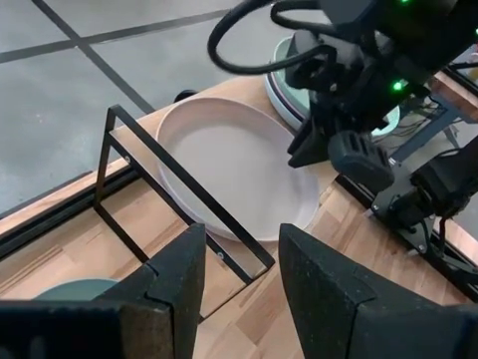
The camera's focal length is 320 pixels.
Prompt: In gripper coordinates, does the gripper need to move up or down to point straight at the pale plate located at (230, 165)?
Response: down

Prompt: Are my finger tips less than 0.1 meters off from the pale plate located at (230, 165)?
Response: no

